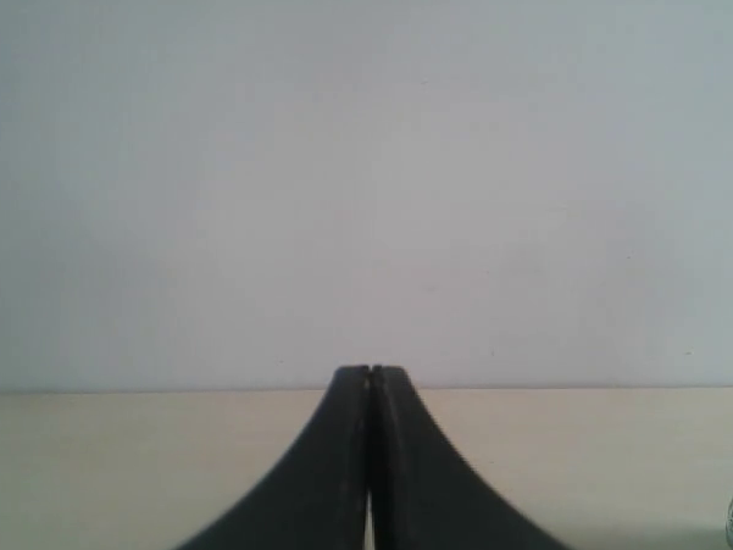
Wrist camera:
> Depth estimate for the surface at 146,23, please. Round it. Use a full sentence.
In this image, the depth of the surface at 146,23 is roughly 23 inches.
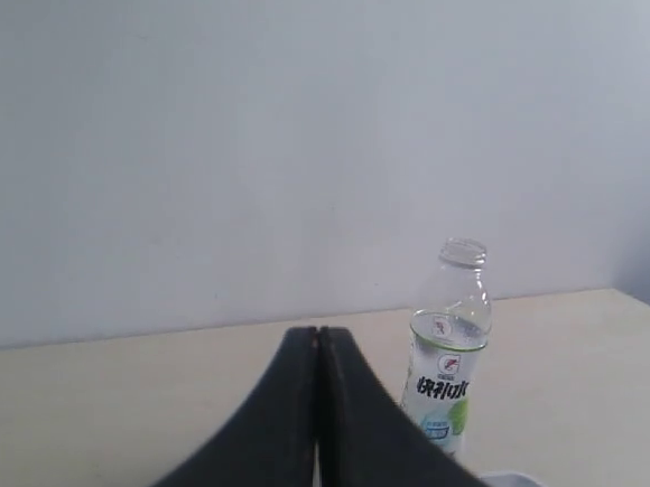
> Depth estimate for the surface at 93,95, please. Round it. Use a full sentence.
In this image, the depth of the surface at 93,95 is roughly 22 inches.
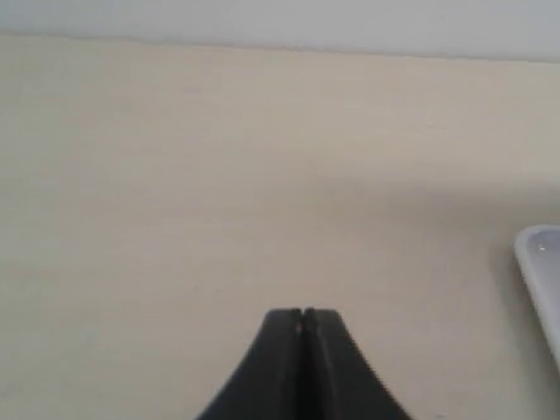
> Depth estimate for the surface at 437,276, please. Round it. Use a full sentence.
In this image, the depth of the surface at 437,276 is roughly 16 inches.
